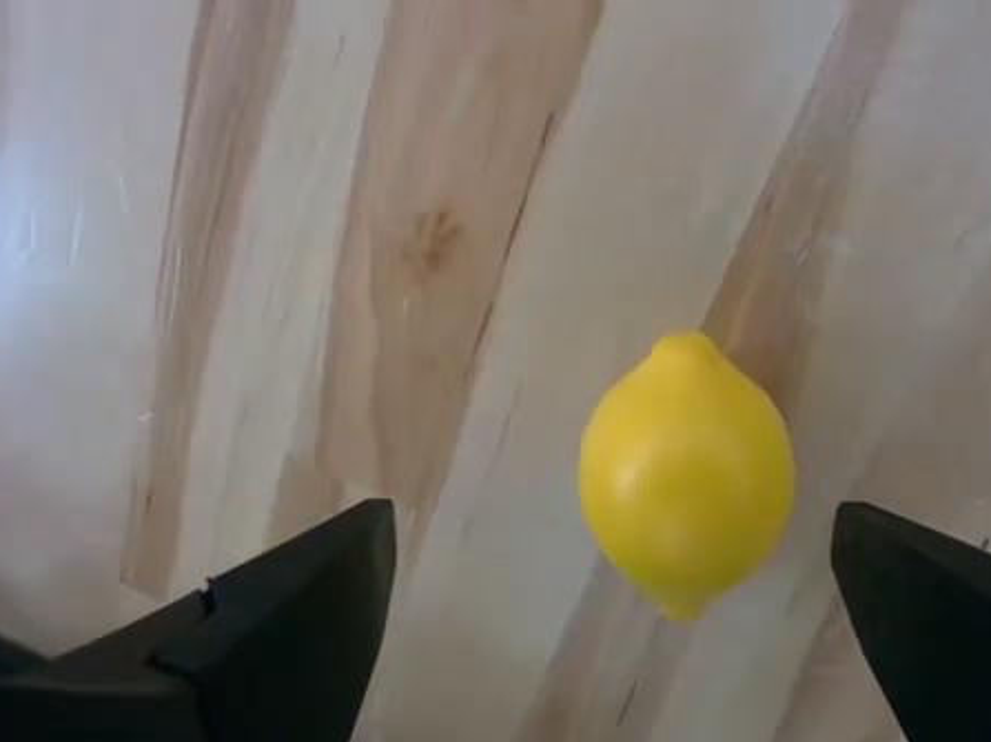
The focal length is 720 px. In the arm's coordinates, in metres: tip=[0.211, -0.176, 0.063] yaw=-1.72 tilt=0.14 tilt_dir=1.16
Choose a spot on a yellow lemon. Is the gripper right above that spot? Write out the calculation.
Yellow lemon: at (686, 446)
Spot straight below the gripper: (627, 453)
Gap right in the image ~ 0.011 m
Gap up in the image ~ 0.003 m
Image right, in the arm's axes = (cos(yaw), sin(yaw)) = (cos(-1.72), sin(-1.72)) = (-0.149, -0.989)
Image up, in the arm's axes = (-sin(yaw), cos(yaw)) = (0.989, -0.149)
Move = gap right * image right + gap up * image up = 0.011 * (-0.149, -0.989) + 0.003 * (0.989, -0.149) = (0.001, -0.011) m
Target = tip + move = (0.211, -0.176) + (0.001, -0.011) = (0.212, -0.187) m
Distance to move = sqrt(0.001**2 + (-0.011)**2) = 0.011 m
Lined up (within 0.02 m)? 0.011 < 0.02, so yes
